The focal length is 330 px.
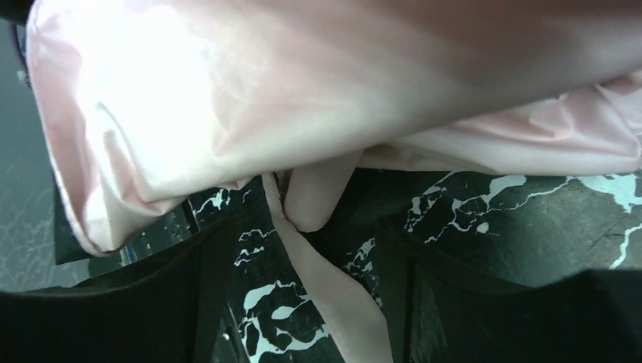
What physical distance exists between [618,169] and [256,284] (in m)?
0.170

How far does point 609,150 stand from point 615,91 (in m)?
0.021

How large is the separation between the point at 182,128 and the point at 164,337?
56 mm

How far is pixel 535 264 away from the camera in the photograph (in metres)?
0.125

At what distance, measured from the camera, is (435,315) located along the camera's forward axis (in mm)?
73

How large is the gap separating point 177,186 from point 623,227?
0.149 meters

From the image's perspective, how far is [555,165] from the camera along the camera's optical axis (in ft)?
0.379

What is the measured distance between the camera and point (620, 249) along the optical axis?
0.113 metres

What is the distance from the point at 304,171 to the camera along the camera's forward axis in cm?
14.4

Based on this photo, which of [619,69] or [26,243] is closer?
[619,69]

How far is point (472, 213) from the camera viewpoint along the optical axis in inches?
5.37

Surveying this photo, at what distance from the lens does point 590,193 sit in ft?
0.388

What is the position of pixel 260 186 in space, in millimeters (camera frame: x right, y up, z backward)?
(-35, -1, -190)

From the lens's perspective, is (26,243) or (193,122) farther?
(26,243)

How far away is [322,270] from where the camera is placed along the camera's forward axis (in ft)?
0.545

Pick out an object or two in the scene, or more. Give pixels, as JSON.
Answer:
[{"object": "pink fabric band", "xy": [333, 302]}]

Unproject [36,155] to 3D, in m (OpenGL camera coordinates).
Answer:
(-0.288, 0.030, -0.328)
